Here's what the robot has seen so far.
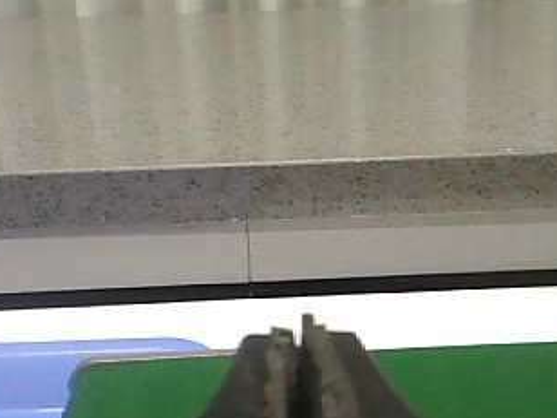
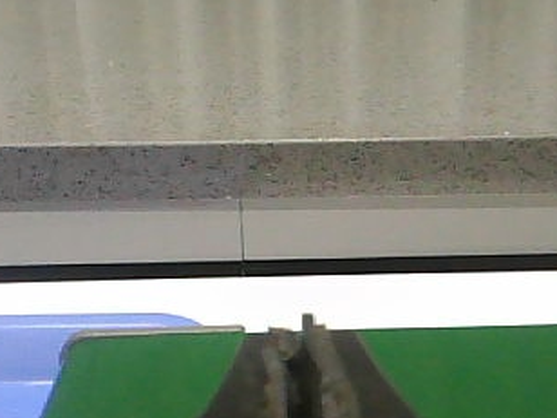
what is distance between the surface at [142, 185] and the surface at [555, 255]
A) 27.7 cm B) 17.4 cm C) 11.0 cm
A
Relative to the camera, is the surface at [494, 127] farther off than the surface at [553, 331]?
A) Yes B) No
A
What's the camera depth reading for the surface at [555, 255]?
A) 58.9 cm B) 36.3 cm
A
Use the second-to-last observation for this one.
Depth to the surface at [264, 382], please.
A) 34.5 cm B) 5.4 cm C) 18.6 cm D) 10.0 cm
D
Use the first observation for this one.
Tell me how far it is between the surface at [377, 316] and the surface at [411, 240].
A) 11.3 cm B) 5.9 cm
B
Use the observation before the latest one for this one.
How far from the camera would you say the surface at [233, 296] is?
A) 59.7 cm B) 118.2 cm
A
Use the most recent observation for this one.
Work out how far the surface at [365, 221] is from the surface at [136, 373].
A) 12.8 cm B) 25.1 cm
B
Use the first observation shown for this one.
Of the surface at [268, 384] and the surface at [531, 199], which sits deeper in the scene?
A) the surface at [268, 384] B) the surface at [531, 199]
B
